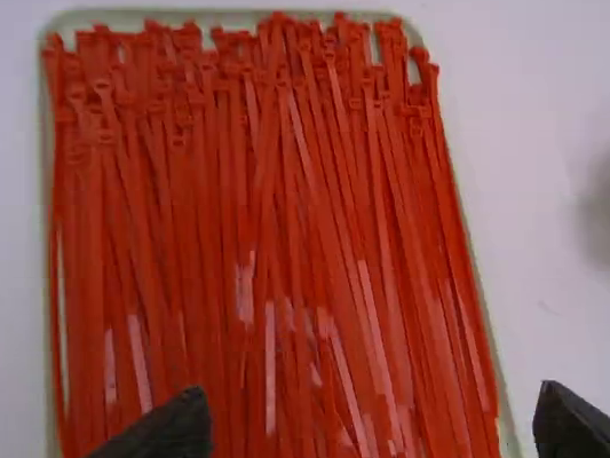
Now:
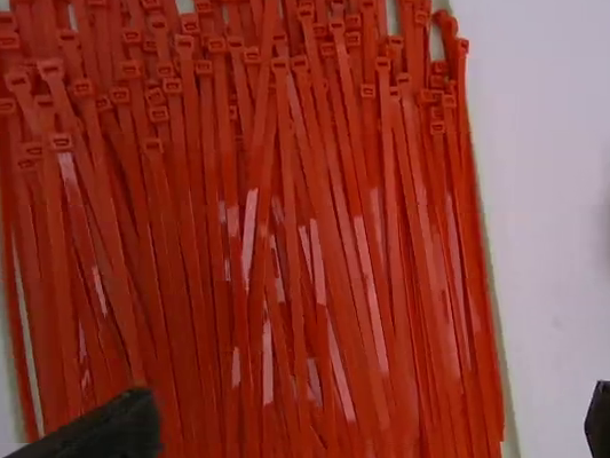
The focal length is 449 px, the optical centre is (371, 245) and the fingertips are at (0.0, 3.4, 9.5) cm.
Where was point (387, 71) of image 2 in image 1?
[371, 89]
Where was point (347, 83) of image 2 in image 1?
[338, 97]
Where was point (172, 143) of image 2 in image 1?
[194, 143]
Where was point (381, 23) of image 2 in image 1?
[366, 56]
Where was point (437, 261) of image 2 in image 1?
[424, 252]
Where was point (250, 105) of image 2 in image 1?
[257, 115]
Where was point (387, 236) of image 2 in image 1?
[377, 229]
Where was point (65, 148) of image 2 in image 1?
[109, 143]
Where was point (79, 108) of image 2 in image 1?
[121, 116]
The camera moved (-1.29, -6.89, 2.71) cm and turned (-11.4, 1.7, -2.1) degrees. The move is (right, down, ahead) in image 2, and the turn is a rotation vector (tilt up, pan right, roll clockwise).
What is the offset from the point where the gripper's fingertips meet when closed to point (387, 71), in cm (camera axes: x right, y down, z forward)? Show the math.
Same point in image 1: (371, 89)
Lens distortion: small
Corrected for the turn = (371, 89) rotated by (11.4, -1.7, 2.1) degrees = (365, -20)
Shift in y = -20 - 71 = -91 px
Pixels from centre = -20 - 245 = -265 px
Depth = (focal length * move down - pixels from centre * move ahead) / shift = (449 * (-6.89) - (-265) * 2.71) / (-91) = (-3093.61 - (-718.15)) / (-91) = -2375.46 / (-91) = 26.1 cm
Right of the camera = (x - centre x) * depth / focal length = (387 - 371) * 26.1 / 449 = 0.9 cm
Down from the camera = (y - centre y) * depth / focal length = (71 - 245) * 26.1 / 449 = -10.1 cm
From the fingertips = (right, down, depth) - fingertips = (0.9, -10.1, 26.1) - (0.0, 3.4, 9.5) = (0.9, -13.5, 16.6) cm
Between the fingers? no
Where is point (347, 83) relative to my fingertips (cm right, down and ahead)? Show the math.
Same point in image 1: (338, 97)
Lens distortion: small
Corrected for the turn = (338, 97) rotated by (11.4, -1.7, 2.1) degrees = (329, -13)
Shift in y = -13 - 83 = -96 px
Pixels from centre = -13 - 245 = -258 px
Depth = (focal length * move down - pixels from centre * move ahead) / shift = (449 * (-6.89) - (-258) * 2.71) / (-96) = (-3093.61 - (-699.18)) / (-96) = -2394.43 / (-96) = 24.9 cm
Right of the camera = (x - centre x) * depth / focal length = (347 - 371) * 24.9 / 449 = -1.3 cm
Down from the camera = (y - centre y) * depth / focal length = (83 - 245) * 24.9 / 449 = -9.0 cm
From the fingertips = (right, down, depth) - fingertips = (-1.3, -9.0, 24.9) - (0.0, 3.4, 9.5) = (-1.3, -12.4, 15.4) cm
Between the fingers? no
